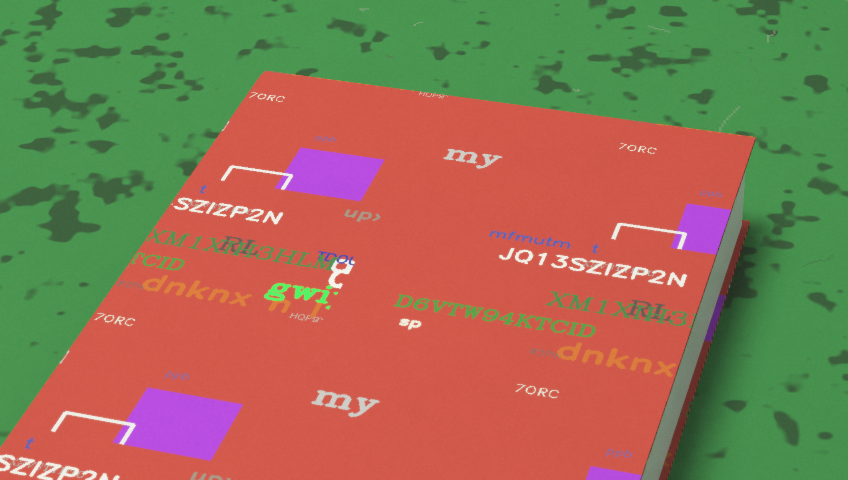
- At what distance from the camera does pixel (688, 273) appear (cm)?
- About 45.4 cm from the camera.
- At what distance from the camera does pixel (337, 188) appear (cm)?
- About 48.3 cm from the camera.
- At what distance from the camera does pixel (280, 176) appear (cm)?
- About 48.8 cm from the camera.
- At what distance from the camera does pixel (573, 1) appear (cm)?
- About 59.7 cm from the camera.
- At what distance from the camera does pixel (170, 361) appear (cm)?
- About 43.5 cm from the camera.
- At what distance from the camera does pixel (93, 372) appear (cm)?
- About 43.3 cm from the camera.
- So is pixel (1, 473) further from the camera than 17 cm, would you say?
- yes
